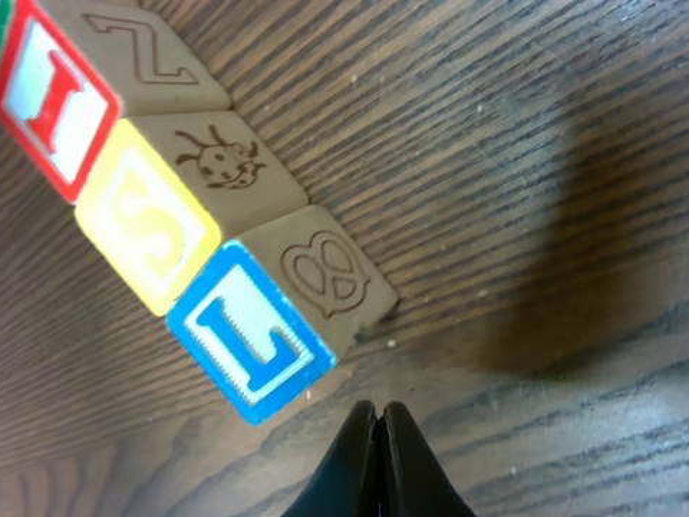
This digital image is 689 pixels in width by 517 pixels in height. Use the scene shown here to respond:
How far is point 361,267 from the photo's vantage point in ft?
0.345

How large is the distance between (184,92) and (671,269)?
103 millimetres

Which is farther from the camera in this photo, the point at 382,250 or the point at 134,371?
the point at 134,371

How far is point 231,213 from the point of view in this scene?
0.293 feet

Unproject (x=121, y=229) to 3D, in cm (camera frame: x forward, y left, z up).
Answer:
(9.6, 4.4, 0.6)

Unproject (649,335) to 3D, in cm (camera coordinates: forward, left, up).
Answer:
(8.6, -5.9, -1.5)

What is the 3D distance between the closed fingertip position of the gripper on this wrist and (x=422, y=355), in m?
0.023

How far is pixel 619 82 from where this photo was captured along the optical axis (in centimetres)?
7.6

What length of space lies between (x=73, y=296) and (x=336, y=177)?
0.115 meters

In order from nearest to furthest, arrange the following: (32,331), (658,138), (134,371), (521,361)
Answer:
(658,138), (521,361), (134,371), (32,331)

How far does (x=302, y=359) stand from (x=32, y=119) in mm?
74

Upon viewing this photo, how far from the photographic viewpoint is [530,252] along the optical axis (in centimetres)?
9.2

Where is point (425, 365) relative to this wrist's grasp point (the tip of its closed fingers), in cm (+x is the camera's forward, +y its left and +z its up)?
(1.6, -1.3, 0.9)

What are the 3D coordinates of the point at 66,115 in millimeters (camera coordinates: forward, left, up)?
(94, 54, 28)

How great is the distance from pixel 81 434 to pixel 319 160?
16.2 cm

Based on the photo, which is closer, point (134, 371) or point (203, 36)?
point (203, 36)

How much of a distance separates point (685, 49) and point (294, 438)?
131mm

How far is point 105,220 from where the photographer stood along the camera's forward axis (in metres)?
0.098

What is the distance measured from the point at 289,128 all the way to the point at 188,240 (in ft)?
0.121

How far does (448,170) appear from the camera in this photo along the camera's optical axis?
0.094 meters

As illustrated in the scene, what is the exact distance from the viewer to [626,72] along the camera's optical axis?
0.246ft

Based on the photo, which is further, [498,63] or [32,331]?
[32,331]

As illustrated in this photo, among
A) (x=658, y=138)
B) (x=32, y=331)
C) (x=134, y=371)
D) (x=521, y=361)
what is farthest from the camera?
(x=32, y=331)

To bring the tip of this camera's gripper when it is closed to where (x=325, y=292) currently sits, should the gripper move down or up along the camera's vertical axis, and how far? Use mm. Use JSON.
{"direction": "up", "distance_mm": 28}

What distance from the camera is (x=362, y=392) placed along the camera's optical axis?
0.402 feet

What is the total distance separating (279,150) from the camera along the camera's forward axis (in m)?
0.111

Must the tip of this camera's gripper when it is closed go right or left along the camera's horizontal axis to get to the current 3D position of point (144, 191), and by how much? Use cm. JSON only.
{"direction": "left", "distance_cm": 4.4}
